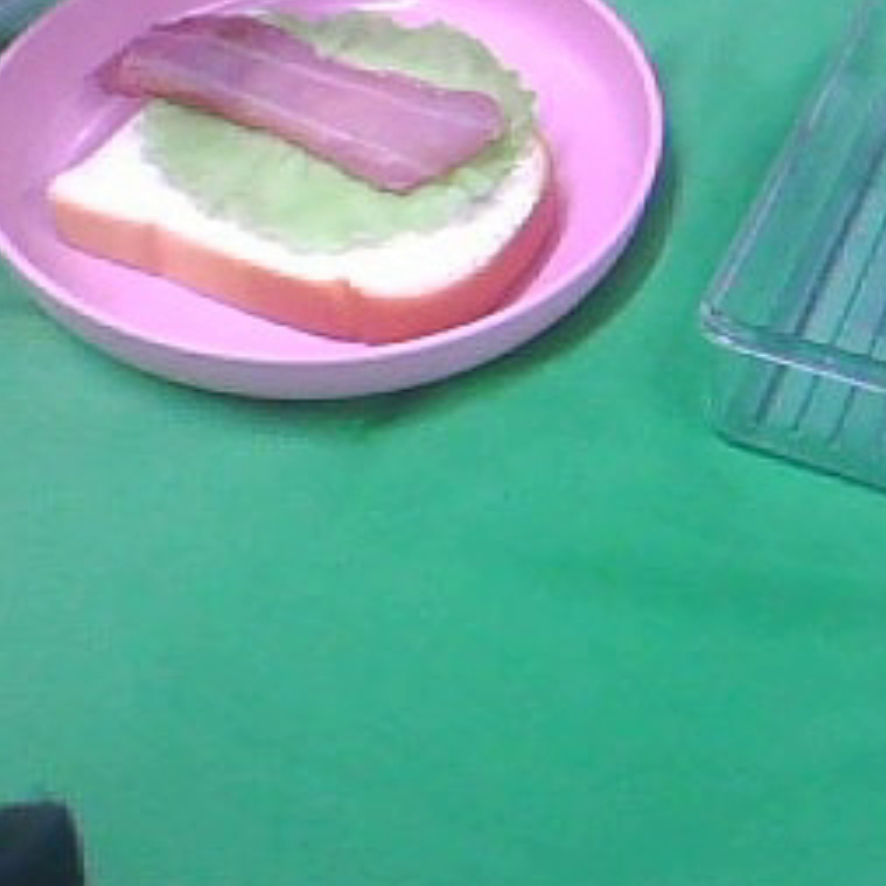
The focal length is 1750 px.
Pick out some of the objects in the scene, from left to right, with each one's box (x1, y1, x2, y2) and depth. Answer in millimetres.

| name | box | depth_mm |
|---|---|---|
| bread slice | [49, 14, 557, 343] | 493 |
| bacon strip | [102, 14, 508, 193] | 509 |
| green lettuce leaf | [137, 11, 536, 252] | 500 |

